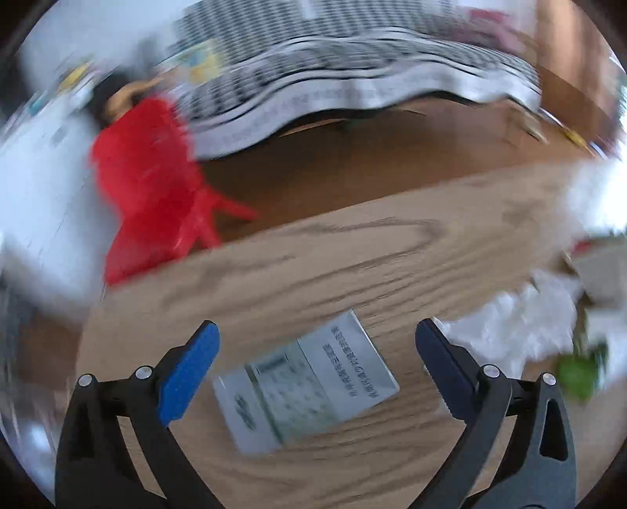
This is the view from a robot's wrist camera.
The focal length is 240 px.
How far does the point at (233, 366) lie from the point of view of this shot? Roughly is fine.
6 in
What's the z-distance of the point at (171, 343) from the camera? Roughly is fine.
7 in
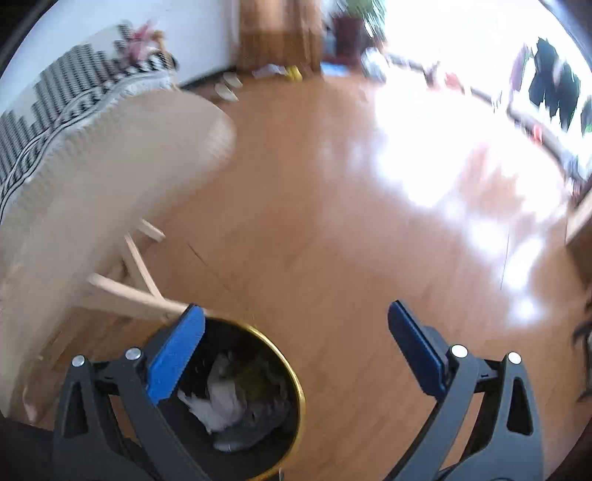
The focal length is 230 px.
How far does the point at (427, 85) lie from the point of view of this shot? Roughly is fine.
61 in
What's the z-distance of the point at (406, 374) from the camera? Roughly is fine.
19 in
